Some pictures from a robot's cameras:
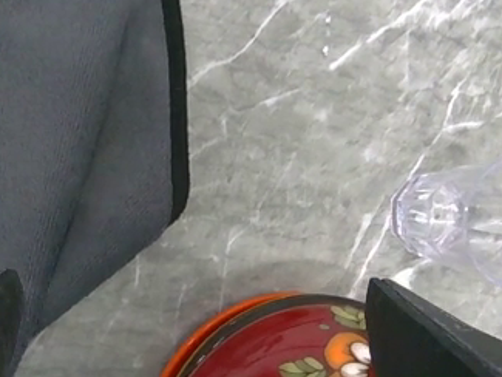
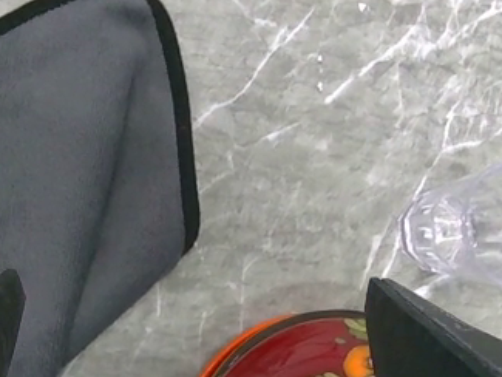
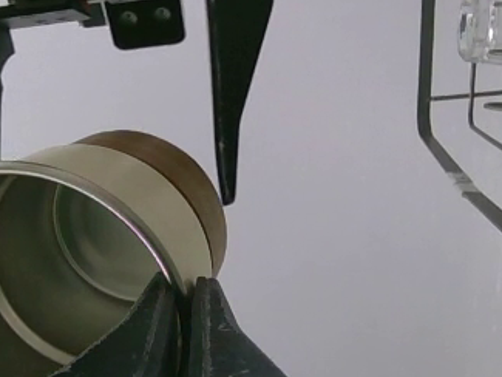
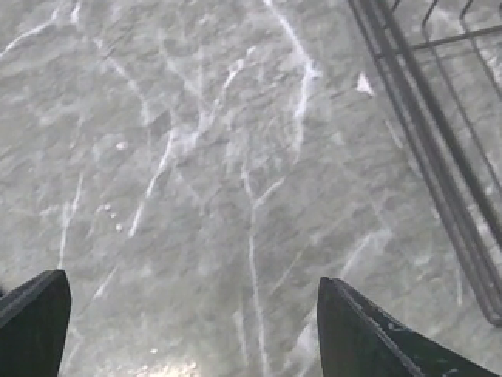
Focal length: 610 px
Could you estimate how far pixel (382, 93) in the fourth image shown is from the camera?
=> Close to 0.442 m.
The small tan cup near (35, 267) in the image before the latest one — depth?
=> Roughly 0.180 m.
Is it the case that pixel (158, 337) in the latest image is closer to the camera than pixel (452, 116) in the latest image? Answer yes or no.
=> Yes.
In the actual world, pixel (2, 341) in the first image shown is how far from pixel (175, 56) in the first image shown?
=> I'd say 0.191 m.
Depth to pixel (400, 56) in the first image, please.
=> About 0.359 m from the camera.
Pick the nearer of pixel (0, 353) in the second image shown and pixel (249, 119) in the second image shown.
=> Pixel (0, 353) in the second image shown, by the look of it.
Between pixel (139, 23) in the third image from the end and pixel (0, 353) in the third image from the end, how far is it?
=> 0.228 m or so.
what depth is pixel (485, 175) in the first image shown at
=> Its depth is about 0.385 m.
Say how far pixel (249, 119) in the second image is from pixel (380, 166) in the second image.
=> Around 0.087 m, point to point.
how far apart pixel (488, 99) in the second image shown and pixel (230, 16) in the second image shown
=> Roughly 0.179 m in a straight line.
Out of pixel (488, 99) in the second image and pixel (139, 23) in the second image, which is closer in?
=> Pixel (139, 23) in the second image is closer to the camera.
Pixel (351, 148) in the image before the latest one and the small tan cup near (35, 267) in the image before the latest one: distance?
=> It comes to 0.463 m.
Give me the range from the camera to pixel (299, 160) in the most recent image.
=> Estimated at 0.419 m.
